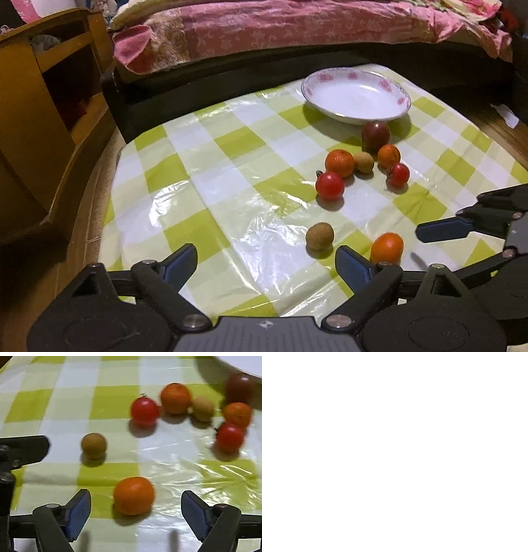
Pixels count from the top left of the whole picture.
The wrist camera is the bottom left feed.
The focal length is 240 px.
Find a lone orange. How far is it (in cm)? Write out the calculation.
Pixel: (133, 495)
Opposite edges: (113, 496), (155, 496)
Size in the image = 155 − 113 = 42 px
Real size ≈ 3.2 cm
Depth = focal length × real size ÷ size in the image = 240 × 3.2 ÷ 42 = 18.3 cm
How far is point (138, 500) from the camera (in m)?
0.171
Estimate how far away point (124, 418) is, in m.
0.251
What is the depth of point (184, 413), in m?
0.251
